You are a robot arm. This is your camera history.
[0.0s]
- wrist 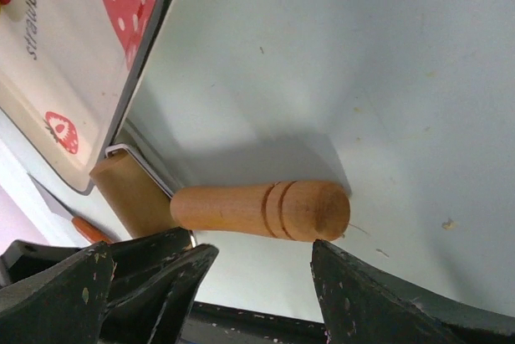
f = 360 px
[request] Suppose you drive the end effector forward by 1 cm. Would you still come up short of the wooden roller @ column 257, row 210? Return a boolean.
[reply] true
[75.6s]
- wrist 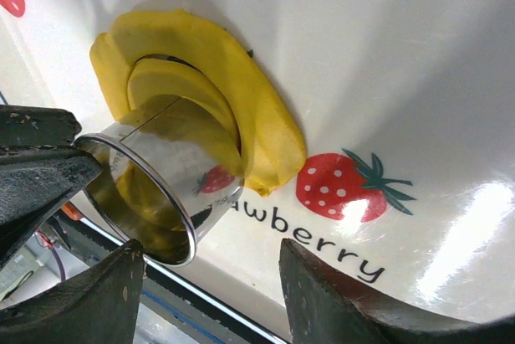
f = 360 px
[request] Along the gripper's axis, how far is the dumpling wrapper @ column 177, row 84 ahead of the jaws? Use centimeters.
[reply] Something like 3.4 cm.
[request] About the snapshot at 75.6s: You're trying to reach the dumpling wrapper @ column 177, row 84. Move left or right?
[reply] Confirmed: left.
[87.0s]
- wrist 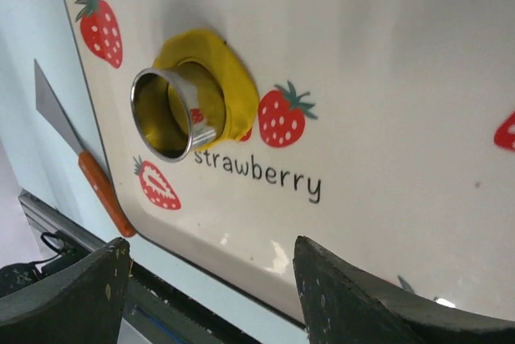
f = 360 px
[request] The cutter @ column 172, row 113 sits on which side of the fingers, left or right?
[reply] Hmm, left.
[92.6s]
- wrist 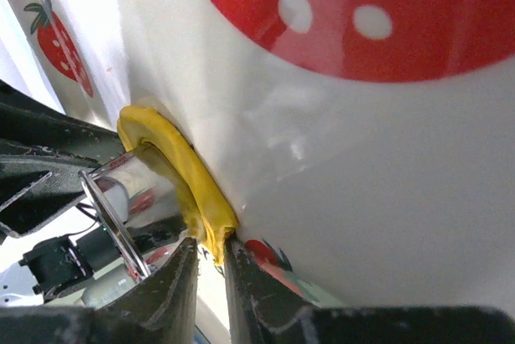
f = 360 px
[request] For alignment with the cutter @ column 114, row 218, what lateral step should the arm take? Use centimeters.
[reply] Approximately 3.7 cm left.
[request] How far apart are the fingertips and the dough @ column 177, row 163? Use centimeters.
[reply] It's 3.6 cm.
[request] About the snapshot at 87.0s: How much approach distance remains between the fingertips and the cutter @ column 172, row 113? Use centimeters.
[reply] I'd say 13.3 cm.
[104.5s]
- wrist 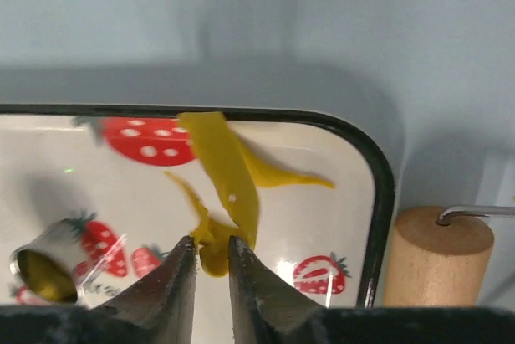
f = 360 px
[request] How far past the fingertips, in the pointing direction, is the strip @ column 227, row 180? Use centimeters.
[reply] 2.0 cm forward.
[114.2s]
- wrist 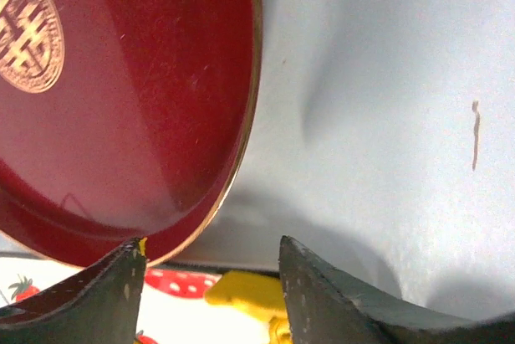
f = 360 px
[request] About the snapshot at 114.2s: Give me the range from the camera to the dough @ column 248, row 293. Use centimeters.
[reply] Maybe 17.7 cm.
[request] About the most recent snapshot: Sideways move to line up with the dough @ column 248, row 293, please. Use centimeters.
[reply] Around 1.8 cm right.
